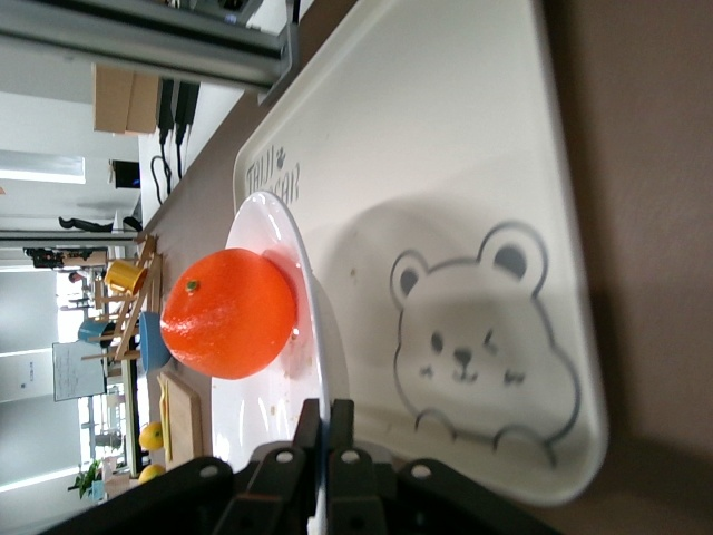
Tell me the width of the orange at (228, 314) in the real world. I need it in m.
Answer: Something like 0.061m.
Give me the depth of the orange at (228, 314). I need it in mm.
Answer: It's about 206mm away.
